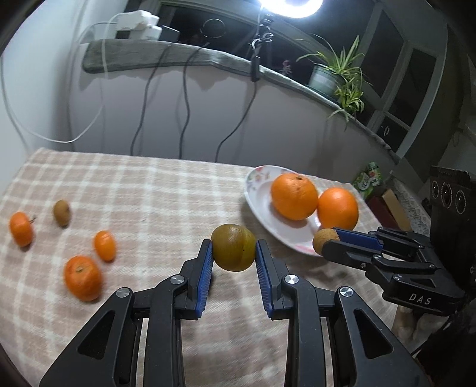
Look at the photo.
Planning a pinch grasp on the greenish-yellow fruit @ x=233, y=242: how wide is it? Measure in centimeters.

2.7 cm

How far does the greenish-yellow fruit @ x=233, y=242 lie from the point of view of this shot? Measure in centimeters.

10.9 cm

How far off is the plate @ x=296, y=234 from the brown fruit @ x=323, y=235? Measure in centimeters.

10.3 cm

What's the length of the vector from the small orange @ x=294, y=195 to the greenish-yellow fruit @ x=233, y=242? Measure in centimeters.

14.5 cm

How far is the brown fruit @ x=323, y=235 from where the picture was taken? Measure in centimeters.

14.5 cm

